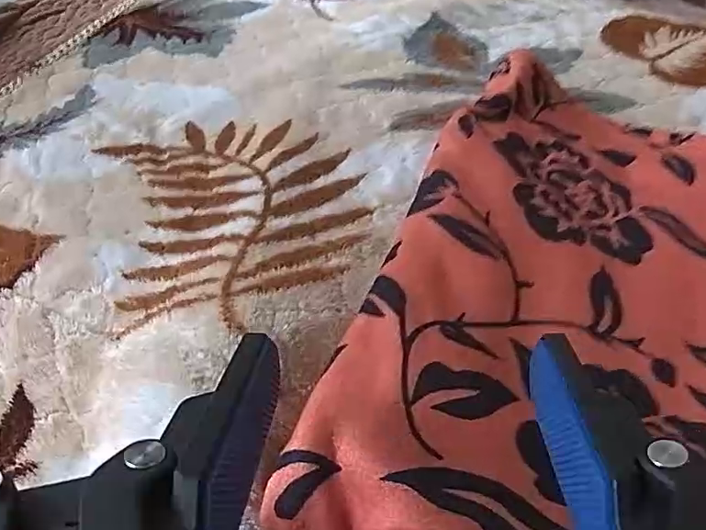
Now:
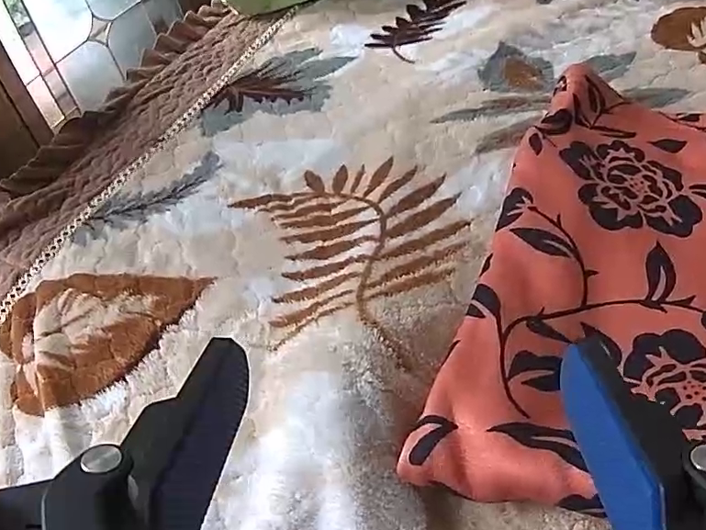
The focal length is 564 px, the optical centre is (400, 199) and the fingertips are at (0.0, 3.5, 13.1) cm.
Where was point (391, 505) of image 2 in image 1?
out of view
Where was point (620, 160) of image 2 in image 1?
[561, 163]
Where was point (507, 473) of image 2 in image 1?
out of view
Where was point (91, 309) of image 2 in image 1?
out of view
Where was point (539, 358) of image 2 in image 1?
[457, 373]
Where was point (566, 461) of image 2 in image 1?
[483, 529]
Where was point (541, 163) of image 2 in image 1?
[470, 149]
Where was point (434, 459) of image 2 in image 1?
[309, 511]
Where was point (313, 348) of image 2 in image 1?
[160, 349]
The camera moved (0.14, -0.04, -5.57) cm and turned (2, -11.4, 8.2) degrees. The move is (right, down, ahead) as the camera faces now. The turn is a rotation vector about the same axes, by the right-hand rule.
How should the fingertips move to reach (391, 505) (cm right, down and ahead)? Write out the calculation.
In image 1: out of view, so can't triangulate
Estimated depth ≈ 18.3 cm
Right of the camera ≈ -0.3 cm
Down from the camera ≈ 11.1 cm
From the fingertips = (right, down, depth) - fingertips = (-0.3, 11.1, 18.3) - (0.0, 3.5, 13.1) = (-0.3, 7.6, 5.2) cm
Would the fingertips close on that exact spot? no
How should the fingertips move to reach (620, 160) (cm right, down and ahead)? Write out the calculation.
In image 1: (561, 163)
Lens distortion: too large to triangulate
Estimated depth ≈ 28.9 cm
Right of the camera ≈ 11.9 cm
Down from the camera ≈ -2.1 cm
From the fingertips = (right, down, depth) - fingertips = (11.9, -2.1, 28.9) - (0.0, 3.5, 13.1) = (11.9, -5.6, 15.8) cm
Would the fingertips close on that exact spot? no
